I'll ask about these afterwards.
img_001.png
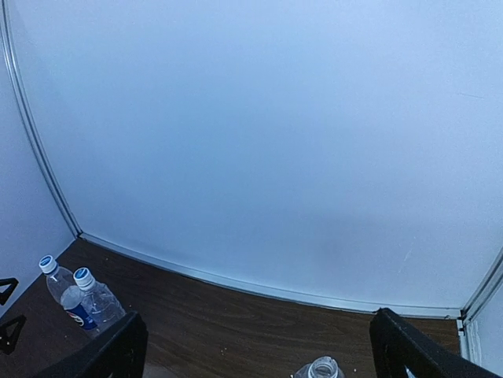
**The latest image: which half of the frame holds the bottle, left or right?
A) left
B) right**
A) left

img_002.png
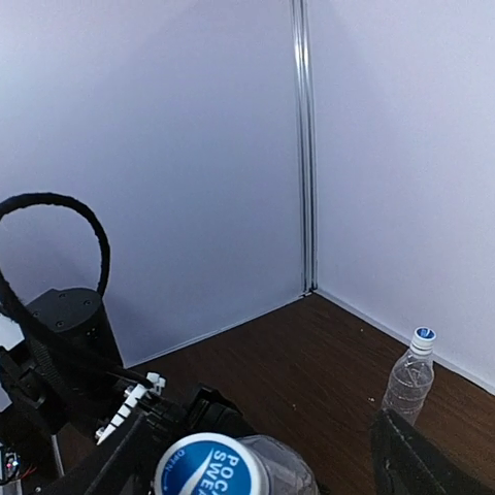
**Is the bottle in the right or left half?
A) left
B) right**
B) right

